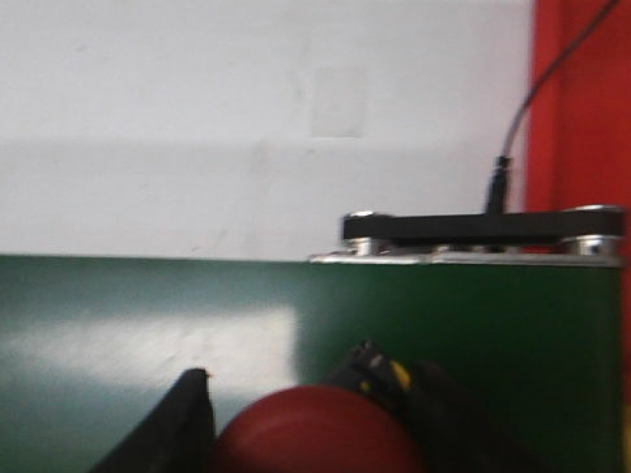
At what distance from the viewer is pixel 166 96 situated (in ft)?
1.180

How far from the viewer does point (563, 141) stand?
1.108ft

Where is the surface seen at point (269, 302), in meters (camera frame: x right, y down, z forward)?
(-0.019, 0.027, 0.262)

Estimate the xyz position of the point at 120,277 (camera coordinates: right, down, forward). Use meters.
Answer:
(-0.081, 0.017, 0.266)

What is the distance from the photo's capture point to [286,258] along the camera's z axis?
0.336 m

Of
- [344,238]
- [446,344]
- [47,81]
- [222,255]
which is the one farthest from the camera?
[47,81]

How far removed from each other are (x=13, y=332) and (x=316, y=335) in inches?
4.89

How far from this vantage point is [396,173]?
0.343 m

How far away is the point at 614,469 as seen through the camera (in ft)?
0.811

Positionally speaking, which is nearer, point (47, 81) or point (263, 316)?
point (263, 316)

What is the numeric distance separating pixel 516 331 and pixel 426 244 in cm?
5.5

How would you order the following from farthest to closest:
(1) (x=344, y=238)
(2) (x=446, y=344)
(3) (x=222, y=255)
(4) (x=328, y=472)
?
(3) (x=222, y=255) > (1) (x=344, y=238) > (2) (x=446, y=344) > (4) (x=328, y=472)

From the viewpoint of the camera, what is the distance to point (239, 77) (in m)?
0.360

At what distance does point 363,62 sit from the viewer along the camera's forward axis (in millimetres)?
358

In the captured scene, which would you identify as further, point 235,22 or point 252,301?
point 235,22

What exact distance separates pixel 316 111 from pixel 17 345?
0.622 feet

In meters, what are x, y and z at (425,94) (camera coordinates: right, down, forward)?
(0.060, -0.077, 0.352)

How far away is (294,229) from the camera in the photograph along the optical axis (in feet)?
1.114

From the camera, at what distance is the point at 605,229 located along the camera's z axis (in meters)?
0.262

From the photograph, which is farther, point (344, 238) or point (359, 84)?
point (359, 84)

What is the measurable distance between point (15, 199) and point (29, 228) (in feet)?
0.061

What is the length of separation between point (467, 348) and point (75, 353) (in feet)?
0.517

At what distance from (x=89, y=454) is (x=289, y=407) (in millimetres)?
190
